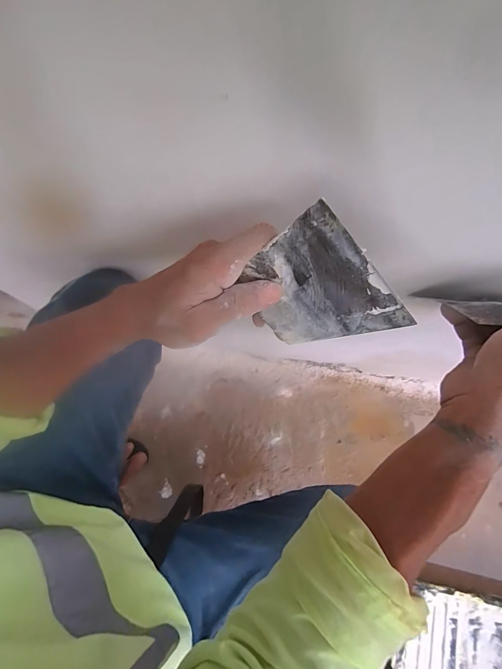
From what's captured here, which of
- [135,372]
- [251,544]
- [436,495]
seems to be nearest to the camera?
[436,495]

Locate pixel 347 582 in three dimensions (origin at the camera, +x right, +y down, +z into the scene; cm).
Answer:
(6.0, 15.5, 20.8)

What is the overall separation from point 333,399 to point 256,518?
35.8 centimetres

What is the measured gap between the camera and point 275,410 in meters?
0.741

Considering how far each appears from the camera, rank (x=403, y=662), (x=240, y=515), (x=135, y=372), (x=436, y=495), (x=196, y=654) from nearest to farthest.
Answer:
(x=436, y=495) < (x=196, y=654) < (x=135, y=372) < (x=240, y=515) < (x=403, y=662)

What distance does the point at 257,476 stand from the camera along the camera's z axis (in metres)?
0.709

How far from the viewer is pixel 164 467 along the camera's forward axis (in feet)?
2.313

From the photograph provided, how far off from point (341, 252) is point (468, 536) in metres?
0.788

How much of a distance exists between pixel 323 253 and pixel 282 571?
23.0cm

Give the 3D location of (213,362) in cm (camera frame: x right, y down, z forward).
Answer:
(-8.6, 6.4, 76.0)

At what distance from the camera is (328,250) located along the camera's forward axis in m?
0.192

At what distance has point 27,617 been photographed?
0.248 m

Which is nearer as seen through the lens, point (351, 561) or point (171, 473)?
point (351, 561)

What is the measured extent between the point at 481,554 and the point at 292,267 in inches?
33.25

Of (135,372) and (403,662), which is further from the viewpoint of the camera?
(403,662)

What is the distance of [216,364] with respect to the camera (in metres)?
0.760

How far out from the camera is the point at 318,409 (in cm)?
75.4

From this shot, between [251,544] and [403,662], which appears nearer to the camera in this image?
[251,544]

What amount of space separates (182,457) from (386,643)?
1.853ft

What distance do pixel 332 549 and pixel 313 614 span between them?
0.130ft

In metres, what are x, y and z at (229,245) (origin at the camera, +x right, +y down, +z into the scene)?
(-0.014, -0.056, 0.209)

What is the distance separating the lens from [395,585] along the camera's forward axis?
0.657ft

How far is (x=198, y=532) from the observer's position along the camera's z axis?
0.453 meters
